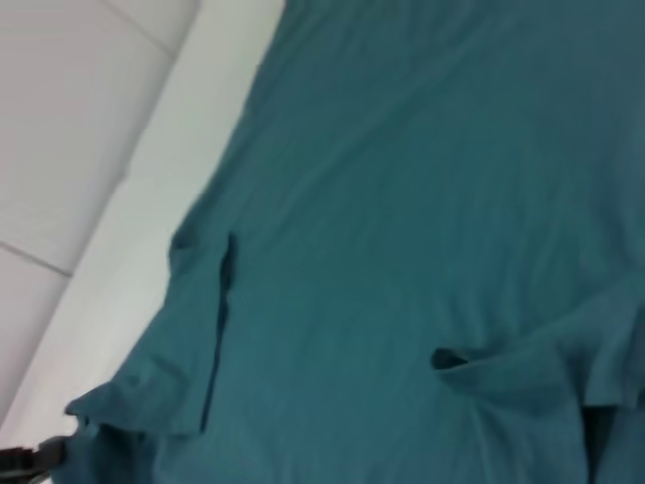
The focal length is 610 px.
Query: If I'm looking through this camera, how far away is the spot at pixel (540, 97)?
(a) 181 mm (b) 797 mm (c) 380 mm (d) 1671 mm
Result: (c)
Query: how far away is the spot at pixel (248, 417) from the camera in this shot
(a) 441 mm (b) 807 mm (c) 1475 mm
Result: (a)
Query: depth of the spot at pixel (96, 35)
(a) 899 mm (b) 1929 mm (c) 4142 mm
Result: (a)
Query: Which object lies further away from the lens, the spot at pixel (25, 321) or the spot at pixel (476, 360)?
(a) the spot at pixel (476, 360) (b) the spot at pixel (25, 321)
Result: (b)
